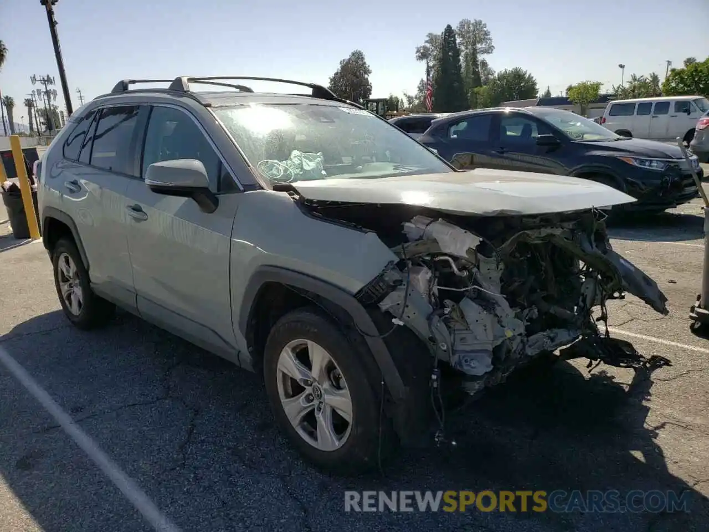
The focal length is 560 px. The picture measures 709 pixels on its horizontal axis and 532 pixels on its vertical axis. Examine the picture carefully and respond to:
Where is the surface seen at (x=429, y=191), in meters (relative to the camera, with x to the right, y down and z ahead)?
(0.36, -0.36, 2.68)

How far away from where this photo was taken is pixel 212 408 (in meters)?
3.51

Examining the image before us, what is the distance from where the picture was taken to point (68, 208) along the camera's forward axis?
14.7 feet

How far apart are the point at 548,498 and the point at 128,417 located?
2438mm

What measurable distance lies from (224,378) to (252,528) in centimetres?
156

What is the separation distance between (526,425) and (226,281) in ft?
6.17

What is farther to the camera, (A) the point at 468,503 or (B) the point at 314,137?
(B) the point at 314,137

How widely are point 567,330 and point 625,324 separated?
6.47ft

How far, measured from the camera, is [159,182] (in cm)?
294

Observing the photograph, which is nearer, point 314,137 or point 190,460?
point 190,460

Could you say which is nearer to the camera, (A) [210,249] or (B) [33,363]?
(A) [210,249]

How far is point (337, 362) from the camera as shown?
254 cm

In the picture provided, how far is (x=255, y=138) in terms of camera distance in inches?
130

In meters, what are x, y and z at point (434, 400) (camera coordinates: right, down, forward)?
(0.35, 0.59, 2.48)

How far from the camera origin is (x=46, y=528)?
2512 millimetres

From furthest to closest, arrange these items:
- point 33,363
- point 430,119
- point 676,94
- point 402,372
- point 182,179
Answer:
point 676,94, point 430,119, point 33,363, point 182,179, point 402,372

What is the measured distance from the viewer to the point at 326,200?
2.70 metres

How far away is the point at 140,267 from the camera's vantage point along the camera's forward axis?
3.72 m

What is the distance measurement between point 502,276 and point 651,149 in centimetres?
690

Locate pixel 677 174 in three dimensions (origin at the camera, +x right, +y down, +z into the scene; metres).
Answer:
(4.69, -1.32, 8.16)

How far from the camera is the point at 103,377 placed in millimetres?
3998

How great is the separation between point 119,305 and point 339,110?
2.18 meters

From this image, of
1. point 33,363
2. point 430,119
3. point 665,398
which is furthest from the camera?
point 430,119
